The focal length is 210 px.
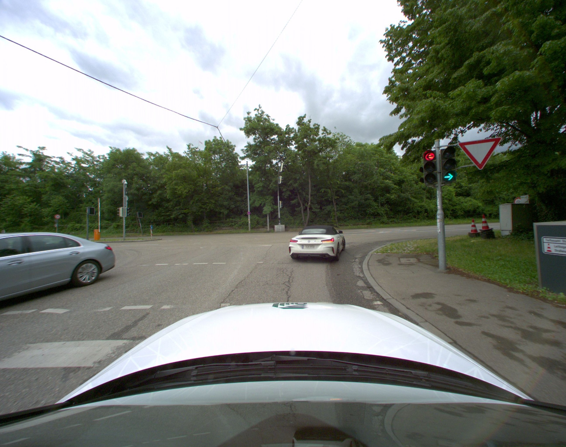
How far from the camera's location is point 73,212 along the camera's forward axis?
1353 inches

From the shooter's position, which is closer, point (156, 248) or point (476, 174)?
point (476, 174)

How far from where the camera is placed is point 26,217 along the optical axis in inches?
1362

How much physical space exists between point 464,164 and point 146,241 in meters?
48.1

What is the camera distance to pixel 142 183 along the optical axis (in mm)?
28783

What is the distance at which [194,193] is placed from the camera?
30848 millimetres

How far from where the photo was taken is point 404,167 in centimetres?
872

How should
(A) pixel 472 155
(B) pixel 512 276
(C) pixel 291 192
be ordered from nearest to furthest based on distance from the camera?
1. (B) pixel 512 276
2. (A) pixel 472 155
3. (C) pixel 291 192

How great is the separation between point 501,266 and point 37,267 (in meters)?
10.7

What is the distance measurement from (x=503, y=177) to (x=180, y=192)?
28838mm

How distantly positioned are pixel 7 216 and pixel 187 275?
4910 cm

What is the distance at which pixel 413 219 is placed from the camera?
1259 inches

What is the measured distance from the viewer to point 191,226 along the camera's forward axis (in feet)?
104

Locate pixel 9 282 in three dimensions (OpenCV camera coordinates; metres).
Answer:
(-5.27, 1.13, 4.03)

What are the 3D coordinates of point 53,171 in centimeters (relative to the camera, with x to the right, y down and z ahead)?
(-3561, -769, 3233)

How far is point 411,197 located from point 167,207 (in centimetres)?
3681

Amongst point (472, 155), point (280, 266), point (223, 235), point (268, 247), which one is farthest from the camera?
point (223, 235)

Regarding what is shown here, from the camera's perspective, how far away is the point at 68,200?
1356 inches

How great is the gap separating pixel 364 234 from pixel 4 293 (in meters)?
20.5

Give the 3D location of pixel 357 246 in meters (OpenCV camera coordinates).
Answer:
(3.87, 1.30, 11.64)

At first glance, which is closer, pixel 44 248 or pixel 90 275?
pixel 44 248

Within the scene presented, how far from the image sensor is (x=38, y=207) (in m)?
31.9

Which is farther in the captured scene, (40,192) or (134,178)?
(40,192)
